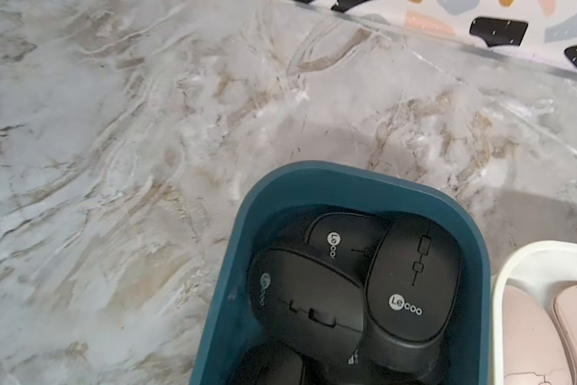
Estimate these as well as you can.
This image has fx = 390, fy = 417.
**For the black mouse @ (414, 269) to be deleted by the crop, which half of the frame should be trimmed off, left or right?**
right

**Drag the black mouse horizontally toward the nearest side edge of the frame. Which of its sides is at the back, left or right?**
left

